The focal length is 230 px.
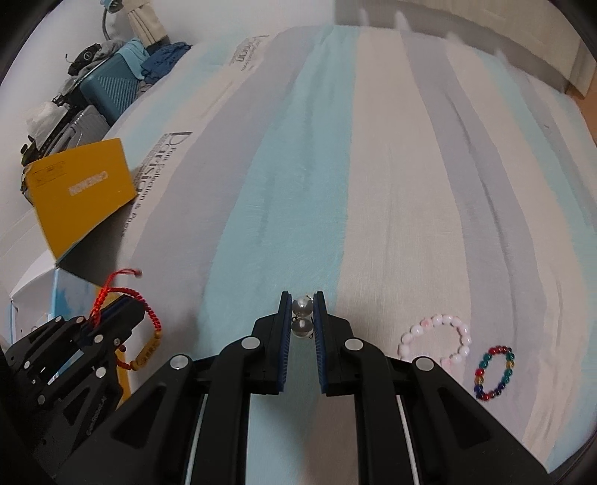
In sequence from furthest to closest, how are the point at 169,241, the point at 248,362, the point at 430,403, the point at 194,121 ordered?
the point at 194,121 → the point at 169,241 → the point at 248,362 → the point at 430,403

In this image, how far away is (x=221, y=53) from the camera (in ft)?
1.921

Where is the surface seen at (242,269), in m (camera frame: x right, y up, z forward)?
(-0.068, -0.029, 0.244)

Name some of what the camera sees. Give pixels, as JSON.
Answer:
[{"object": "pink bead bracelet", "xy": [435, 338]}, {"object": "multicoloured bead bracelet", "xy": [494, 373]}]

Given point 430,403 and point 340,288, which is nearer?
point 430,403

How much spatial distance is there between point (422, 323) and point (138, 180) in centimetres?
51.4

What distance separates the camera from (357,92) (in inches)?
15.37

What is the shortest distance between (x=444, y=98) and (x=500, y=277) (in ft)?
1.353

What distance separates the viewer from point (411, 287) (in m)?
0.215

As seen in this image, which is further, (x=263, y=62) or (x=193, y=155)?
(x=263, y=62)

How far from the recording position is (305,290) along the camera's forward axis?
0.227m

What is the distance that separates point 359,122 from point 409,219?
0.203 metres

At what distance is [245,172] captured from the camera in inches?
12.36

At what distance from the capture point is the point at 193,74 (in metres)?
0.571

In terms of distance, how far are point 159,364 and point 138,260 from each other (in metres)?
0.149

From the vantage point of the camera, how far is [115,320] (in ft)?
0.346

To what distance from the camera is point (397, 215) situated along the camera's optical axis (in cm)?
25.6

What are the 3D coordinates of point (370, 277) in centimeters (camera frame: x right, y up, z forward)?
(6.7, -3.5, 22.6)
